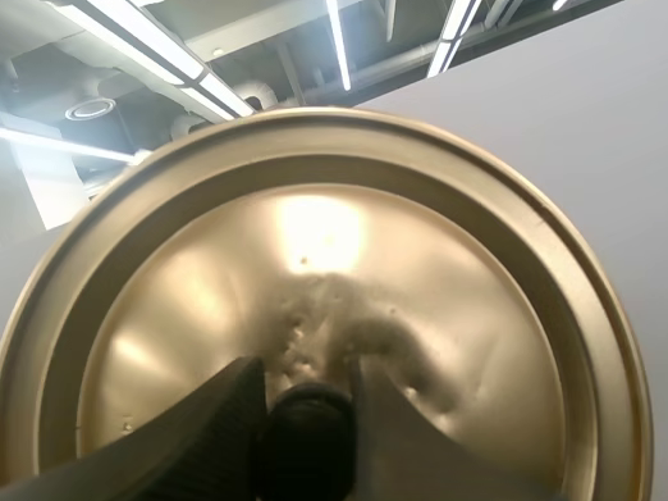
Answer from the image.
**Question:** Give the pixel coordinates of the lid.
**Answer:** (334, 244)

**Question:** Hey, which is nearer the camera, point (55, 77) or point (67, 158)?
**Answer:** Point (55, 77) is closer to the camera.

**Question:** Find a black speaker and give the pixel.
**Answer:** I can't find the black speaker in this picture.

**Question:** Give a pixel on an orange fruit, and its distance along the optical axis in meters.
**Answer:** I can't answer that: there isn't an orange fruit in the photo.

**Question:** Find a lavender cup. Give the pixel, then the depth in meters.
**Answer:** I can't spot any lavender cup.

